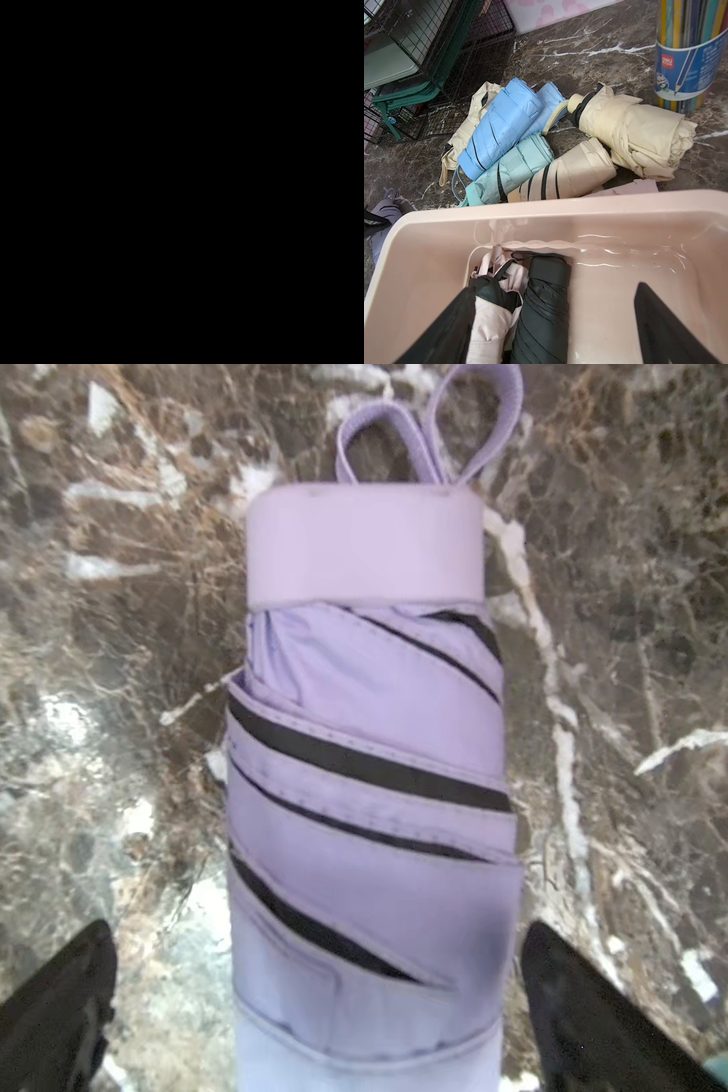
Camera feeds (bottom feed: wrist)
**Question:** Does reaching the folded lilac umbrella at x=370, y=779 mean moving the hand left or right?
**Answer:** Right.

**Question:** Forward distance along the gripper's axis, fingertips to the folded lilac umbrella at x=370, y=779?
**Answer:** 0.009 m.

